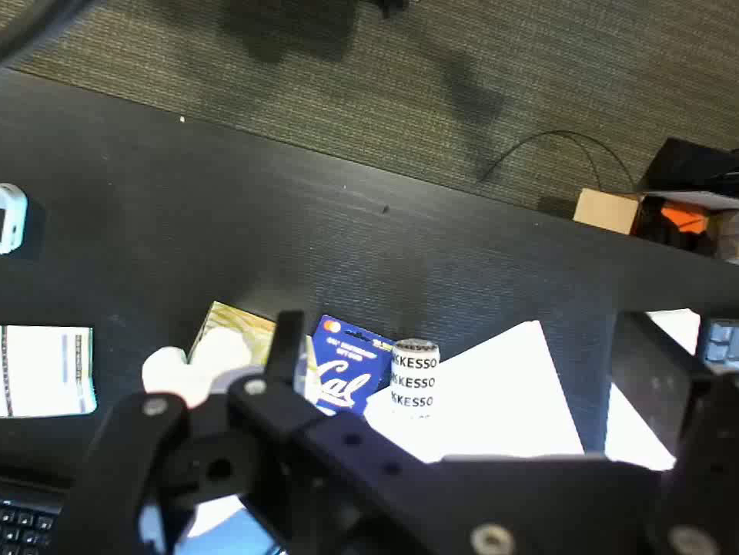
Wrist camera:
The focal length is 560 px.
The spot at 342,38 is how far from the patterned roll at 415,374, in inches?
Just about 35.0 inches.
Find a white paper sheet and give the pixel.
500,401
